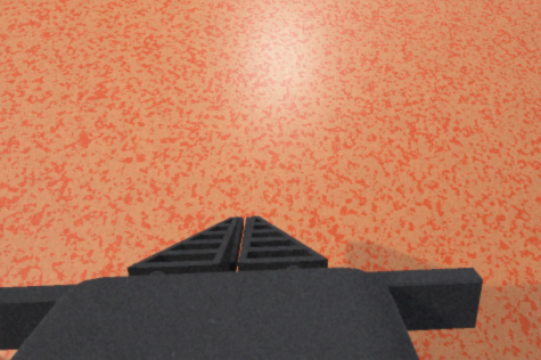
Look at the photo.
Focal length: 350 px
Is point x=76, y=90 beyond where the jaws end up after a 0.3 metres advance along their pointing direction?
Answer: no
Point x=76, y=90: does the gripper go up or down in its camera picture to point straight at it?
Answer: up
Distance and direction, both horizontal and vertical, from the gripper's aim to point x=100, y=24? (in m)
Answer: left by 0.127 metres and up by 0.076 metres
From where this photo was taken, how far away is point x=162, y=234? (in m)
Answer: 0.200 metres
Is point x=76, y=90 right of the gripper or left of it?
Answer: left
how to center the jaws on point x=162, y=234? left or right, up or down, how much
(in m)
Answer: left by 0.053 metres and down by 0.039 metres
What is the forward (approach-axis) distance from the jaw tips to point x=100, y=24? (in m)
Answer: 0.177 metres
